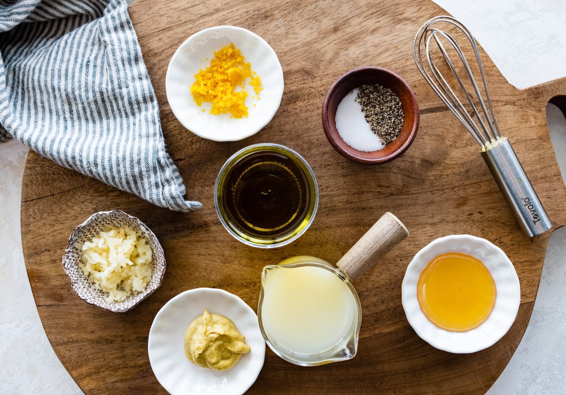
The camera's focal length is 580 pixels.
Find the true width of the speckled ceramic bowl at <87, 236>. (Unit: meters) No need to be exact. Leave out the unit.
0.07

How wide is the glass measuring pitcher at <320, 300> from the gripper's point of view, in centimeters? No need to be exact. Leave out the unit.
6

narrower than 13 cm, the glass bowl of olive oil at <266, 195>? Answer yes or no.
yes

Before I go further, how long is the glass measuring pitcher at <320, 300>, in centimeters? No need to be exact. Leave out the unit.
11

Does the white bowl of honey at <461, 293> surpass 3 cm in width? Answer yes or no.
yes

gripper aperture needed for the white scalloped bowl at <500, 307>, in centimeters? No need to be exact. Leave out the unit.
8

